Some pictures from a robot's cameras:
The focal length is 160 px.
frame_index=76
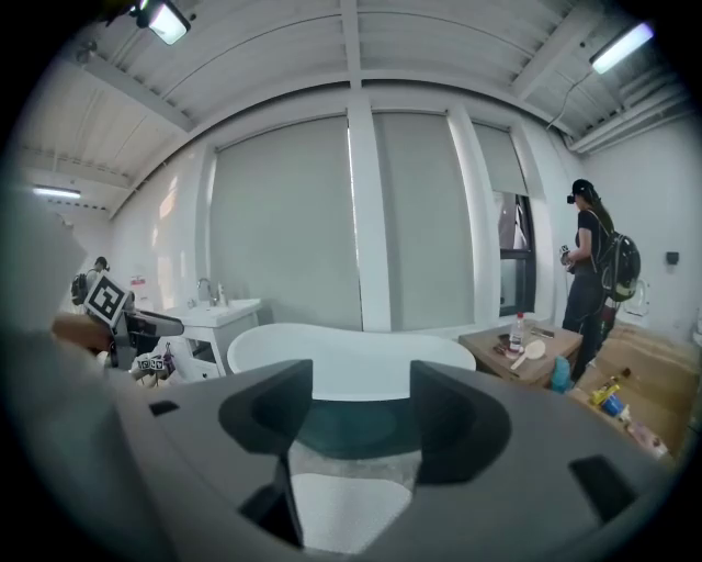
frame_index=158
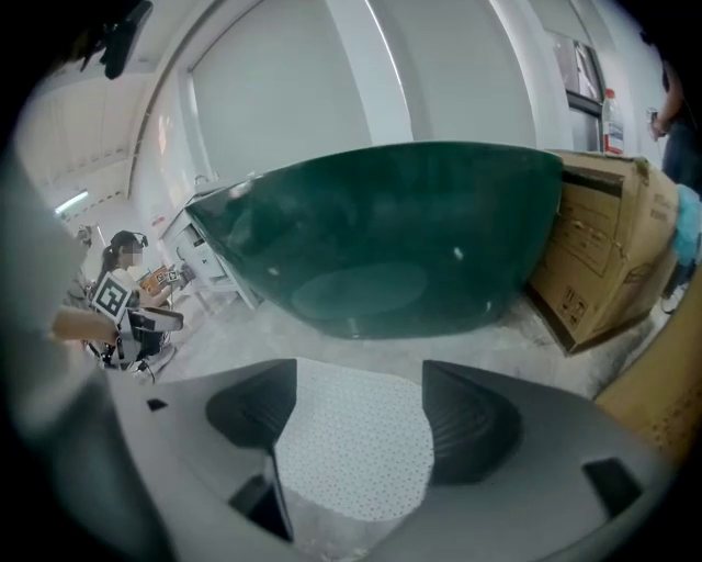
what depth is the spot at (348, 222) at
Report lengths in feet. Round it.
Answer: 1
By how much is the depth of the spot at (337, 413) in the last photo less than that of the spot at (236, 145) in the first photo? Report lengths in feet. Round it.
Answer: 3
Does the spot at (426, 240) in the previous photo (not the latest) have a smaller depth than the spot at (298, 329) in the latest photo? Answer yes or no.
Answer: no
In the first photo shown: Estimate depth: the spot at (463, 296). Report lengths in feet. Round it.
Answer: 4
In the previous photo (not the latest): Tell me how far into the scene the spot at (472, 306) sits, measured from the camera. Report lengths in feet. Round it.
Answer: 4
